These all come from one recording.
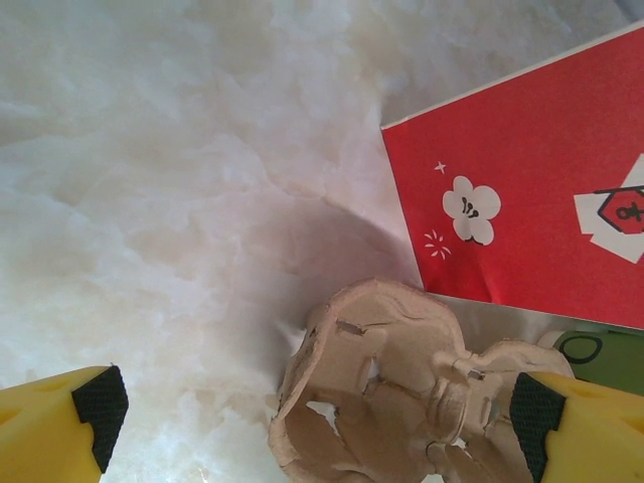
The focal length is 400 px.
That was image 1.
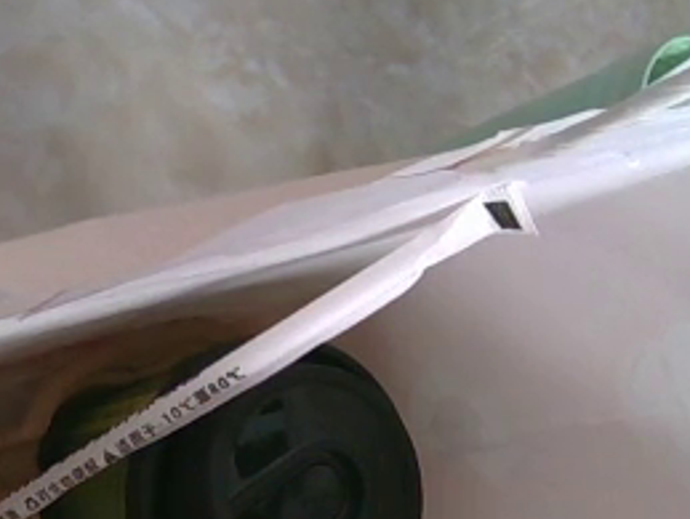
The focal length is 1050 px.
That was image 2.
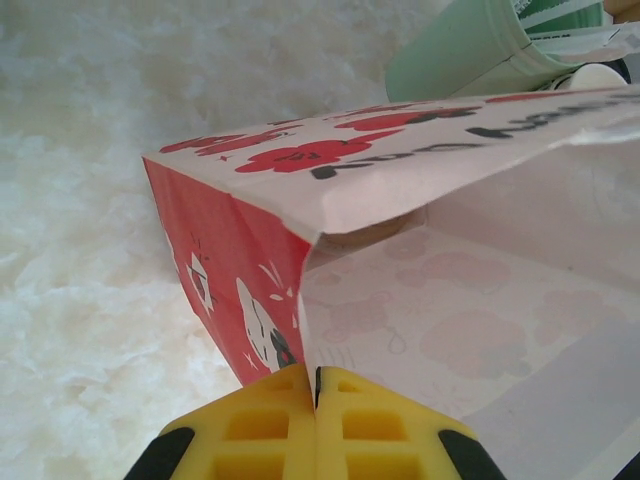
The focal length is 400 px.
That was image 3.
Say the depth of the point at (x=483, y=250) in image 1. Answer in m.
The camera is 0.202 m from the point at (x=483, y=250) in image 1.
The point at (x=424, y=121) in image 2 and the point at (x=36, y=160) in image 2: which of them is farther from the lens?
The point at (x=424, y=121) in image 2 is farther.
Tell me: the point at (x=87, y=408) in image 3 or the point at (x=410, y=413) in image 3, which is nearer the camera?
The point at (x=410, y=413) in image 3 is in front.
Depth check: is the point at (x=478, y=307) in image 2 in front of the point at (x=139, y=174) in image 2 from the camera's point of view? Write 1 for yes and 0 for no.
1
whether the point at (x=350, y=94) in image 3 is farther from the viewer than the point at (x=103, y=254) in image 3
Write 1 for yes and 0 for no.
1
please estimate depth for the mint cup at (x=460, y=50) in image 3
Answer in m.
0.319 m.
